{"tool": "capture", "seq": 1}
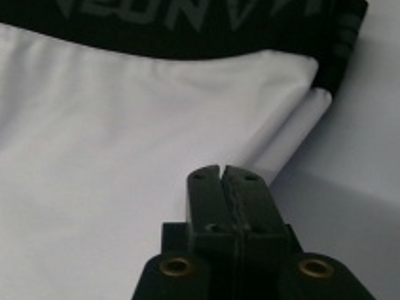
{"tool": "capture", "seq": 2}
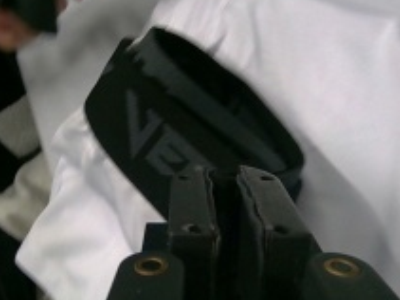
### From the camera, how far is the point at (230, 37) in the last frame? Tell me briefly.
Estimated at 8.0 inches.

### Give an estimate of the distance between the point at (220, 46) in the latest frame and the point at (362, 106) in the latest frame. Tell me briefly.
2.9 inches or so.

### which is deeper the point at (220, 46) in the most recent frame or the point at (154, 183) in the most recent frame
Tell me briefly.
Probably the point at (220, 46) in the most recent frame.

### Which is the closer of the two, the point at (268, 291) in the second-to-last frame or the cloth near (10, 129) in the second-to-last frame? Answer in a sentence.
The nearer one is the point at (268, 291) in the second-to-last frame.

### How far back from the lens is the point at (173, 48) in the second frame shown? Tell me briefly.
About 7.3 inches from the camera.

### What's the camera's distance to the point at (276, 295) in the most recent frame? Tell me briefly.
Depth: 3.0 inches.

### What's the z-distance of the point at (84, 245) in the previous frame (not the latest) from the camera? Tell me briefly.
About 5.5 inches from the camera.

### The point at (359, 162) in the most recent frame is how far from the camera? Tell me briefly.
About 6.4 inches from the camera.

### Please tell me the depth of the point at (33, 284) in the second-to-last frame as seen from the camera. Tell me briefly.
5.5 inches from the camera.

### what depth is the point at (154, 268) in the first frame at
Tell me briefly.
Around 2.8 inches.

